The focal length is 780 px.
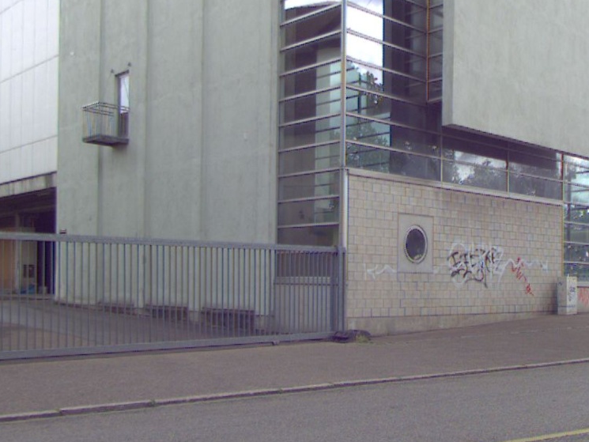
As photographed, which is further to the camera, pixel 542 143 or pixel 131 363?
pixel 542 143

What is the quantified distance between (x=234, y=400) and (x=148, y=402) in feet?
3.48

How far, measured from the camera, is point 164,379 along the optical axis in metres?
10.6

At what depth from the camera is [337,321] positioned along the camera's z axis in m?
17.1

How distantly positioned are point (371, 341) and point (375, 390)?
19.0 ft

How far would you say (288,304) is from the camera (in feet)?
61.2

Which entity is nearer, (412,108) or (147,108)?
(412,108)

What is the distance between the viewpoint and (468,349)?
14002 mm

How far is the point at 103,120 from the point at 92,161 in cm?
140

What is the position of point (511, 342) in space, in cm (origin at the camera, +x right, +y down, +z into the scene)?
(430, 230, 1502)

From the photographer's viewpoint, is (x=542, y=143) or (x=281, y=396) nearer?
(x=281, y=396)

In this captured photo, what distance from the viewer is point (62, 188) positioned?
2777 centimetres

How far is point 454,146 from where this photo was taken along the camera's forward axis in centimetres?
2039

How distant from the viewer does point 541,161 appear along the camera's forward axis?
23261 millimetres

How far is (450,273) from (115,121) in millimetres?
12178

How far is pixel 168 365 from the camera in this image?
1184 centimetres

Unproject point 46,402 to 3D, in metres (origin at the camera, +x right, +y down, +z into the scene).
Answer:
(-2.86, 2.03, 9.15)

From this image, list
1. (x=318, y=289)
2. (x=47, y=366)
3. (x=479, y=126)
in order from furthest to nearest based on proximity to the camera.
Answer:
1. (x=479, y=126)
2. (x=318, y=289)
3. (x=47, y=366)

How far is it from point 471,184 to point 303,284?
584 centimetres

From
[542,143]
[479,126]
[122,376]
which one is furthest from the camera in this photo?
[542,143]

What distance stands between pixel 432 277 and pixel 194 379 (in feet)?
33.7

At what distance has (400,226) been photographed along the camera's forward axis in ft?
62.1

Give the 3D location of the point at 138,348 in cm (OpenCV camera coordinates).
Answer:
(-277, 220, 1406)
